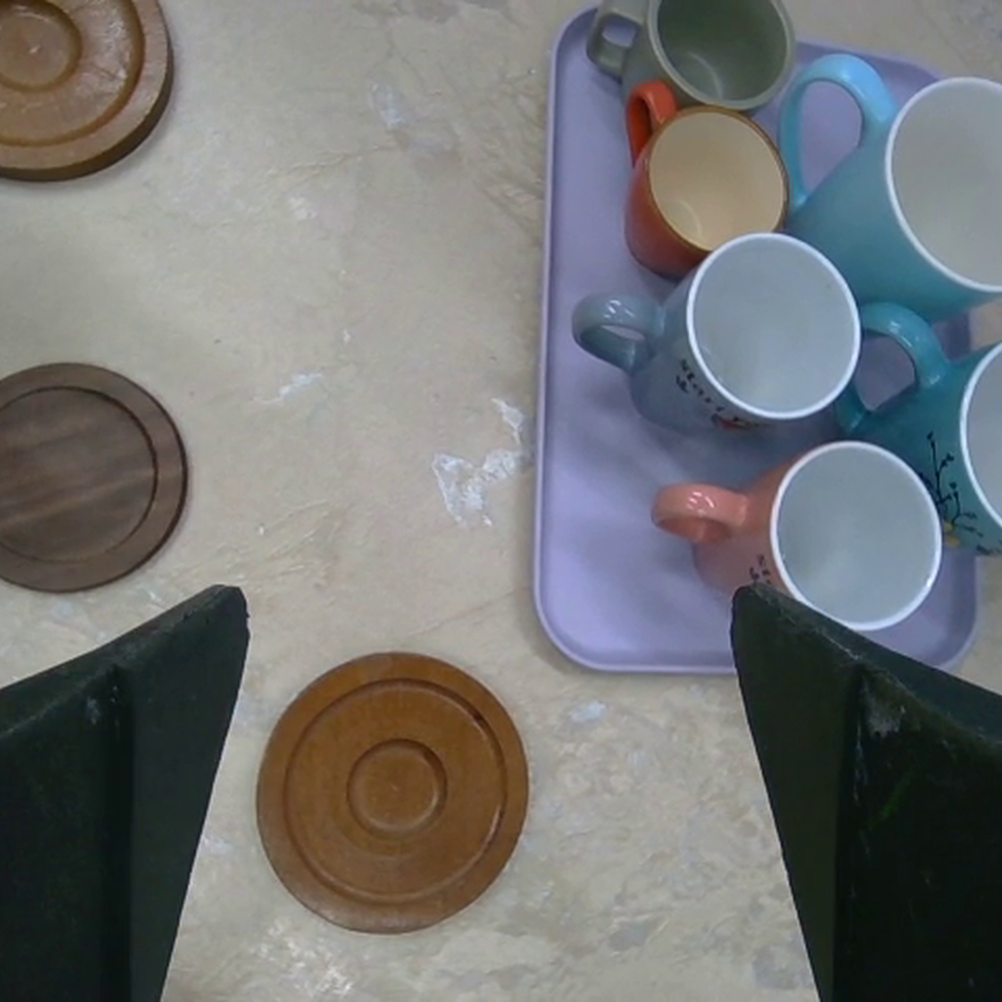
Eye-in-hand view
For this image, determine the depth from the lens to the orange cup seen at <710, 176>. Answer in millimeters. 334 millimeters
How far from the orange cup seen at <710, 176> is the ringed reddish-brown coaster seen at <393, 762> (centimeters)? 27 centimeters
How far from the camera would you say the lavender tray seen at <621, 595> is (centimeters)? 36 centimeters
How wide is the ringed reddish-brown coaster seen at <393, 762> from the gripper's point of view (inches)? 4 inches
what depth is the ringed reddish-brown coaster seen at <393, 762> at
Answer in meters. 0.33 meters
